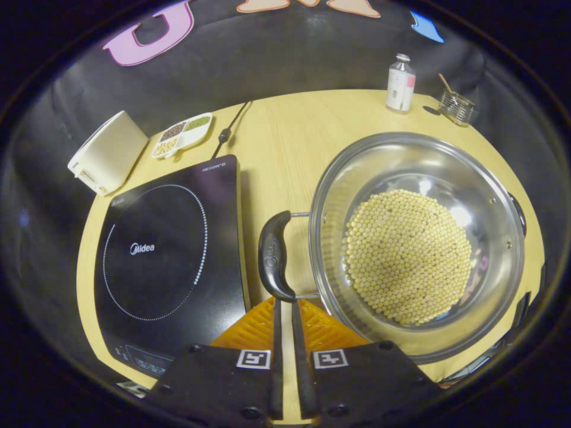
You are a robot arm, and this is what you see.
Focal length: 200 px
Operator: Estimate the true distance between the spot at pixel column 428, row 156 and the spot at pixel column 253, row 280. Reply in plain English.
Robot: Measured point to point, the spot at pixel column 428, row 156 and the spot at pixel column 253, row 280 are 27.9 cm apart.
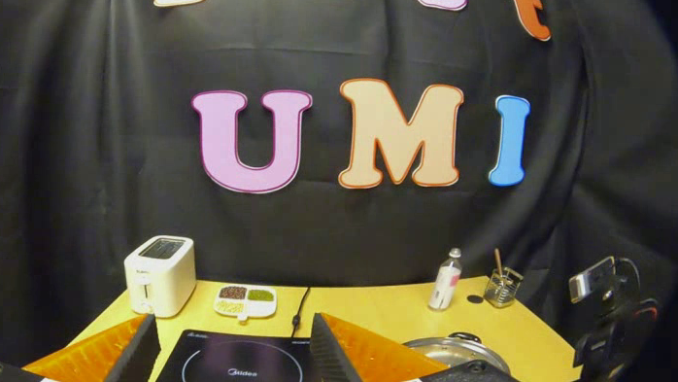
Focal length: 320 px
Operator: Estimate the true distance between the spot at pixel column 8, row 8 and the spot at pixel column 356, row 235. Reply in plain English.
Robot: Measured point to point, the spot at pixel column 8, row 8 and the spot at pixel column 356, row 235 are 117.3 cm apart.
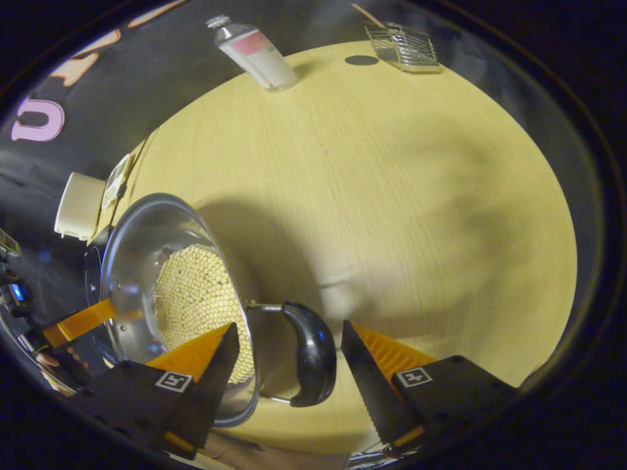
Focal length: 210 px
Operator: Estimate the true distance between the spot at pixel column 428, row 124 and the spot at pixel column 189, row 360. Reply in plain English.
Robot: Measured point to point, the spot at pixel column 428, row 124 and the spot at pixel column 189, row 360 are 30.3 cm apart.
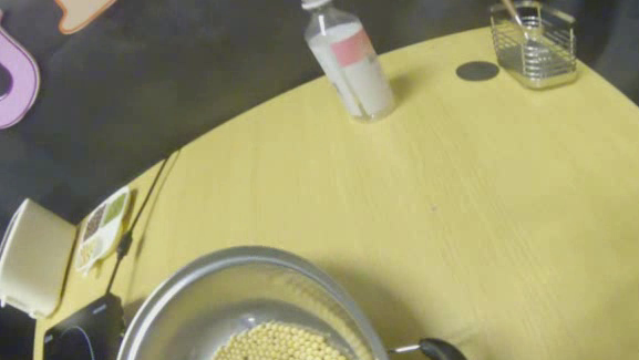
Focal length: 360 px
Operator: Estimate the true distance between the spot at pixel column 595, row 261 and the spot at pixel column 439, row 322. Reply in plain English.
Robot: Measured point to point, the spot at pixel column 595, row 261 and the spot at pixel column 439, row 322 are 14.0 cm apart.
